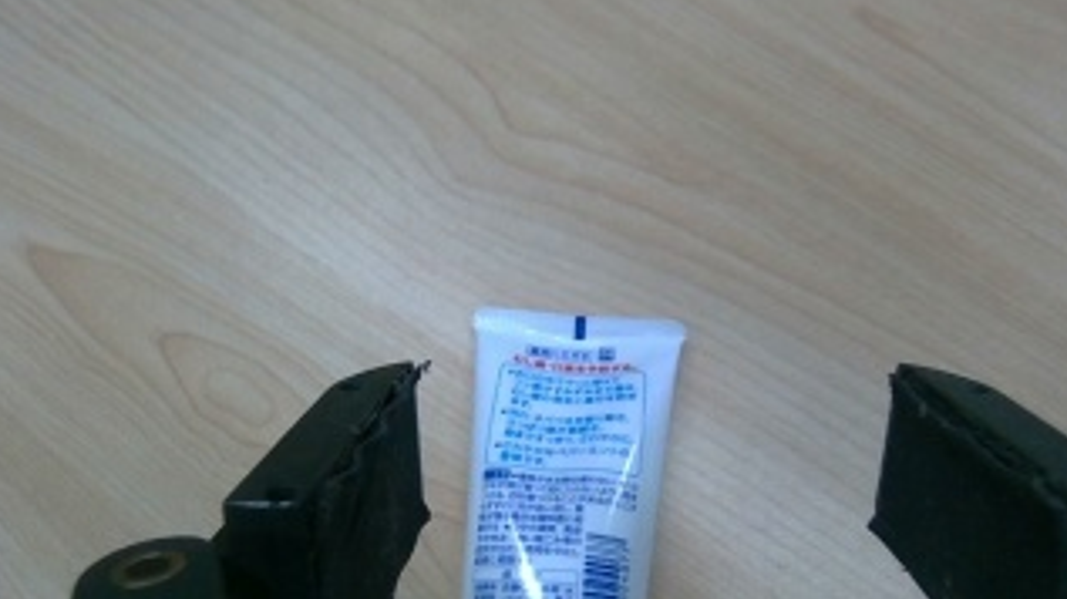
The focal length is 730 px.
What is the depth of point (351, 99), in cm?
24.4
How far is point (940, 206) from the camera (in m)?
0.230
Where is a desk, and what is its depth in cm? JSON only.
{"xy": [920, 146], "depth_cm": 23.5}
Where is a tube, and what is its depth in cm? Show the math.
Position in the image: (567, 530)
Opposite edges: (469, 536), (650, 545)
Size in pixels = √((650 − 469)² + (545 − 536)²) = 181 px
Real size ≈ 4.6 cm
Distance from the camera = focal length × real size ÷ size in pixels = 730 × 4.6 ÷ 181 = 18.6 cm
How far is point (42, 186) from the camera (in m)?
0.237
